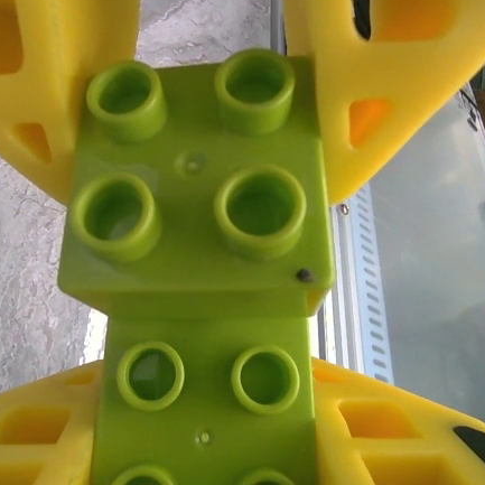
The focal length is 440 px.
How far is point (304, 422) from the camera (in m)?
0.061
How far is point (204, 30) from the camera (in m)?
0.351
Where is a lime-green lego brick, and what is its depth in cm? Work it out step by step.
Location: (203, 439)
Endpoints: (101, 401), (311, 401)
Apparent span = 311 - 101 = 210 px
Actual span ≈ 3.0 cm
Distance from the camera = focal length × actual span / apparent span = 440 × 3.0 / 210 = 6.3 cm
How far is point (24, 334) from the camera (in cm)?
18.2
